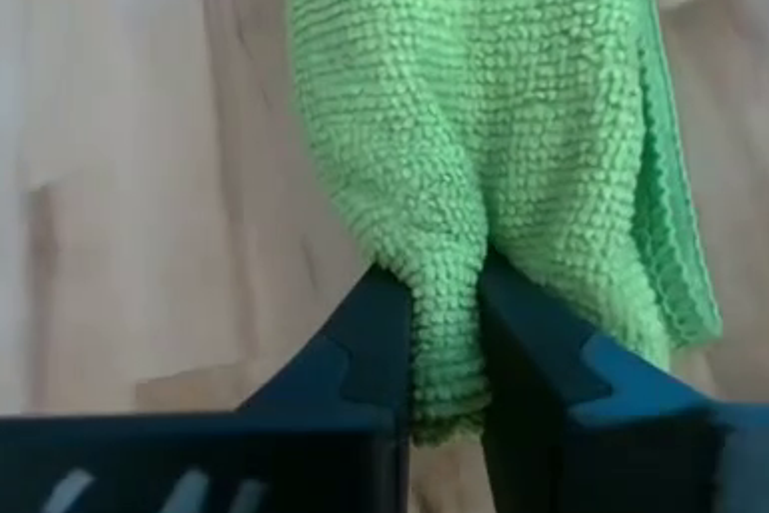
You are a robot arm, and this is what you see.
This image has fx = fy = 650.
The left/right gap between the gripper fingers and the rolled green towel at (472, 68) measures 0.4 centimetres right.
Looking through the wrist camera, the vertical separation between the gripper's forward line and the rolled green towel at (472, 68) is 3.6 centimetres up.
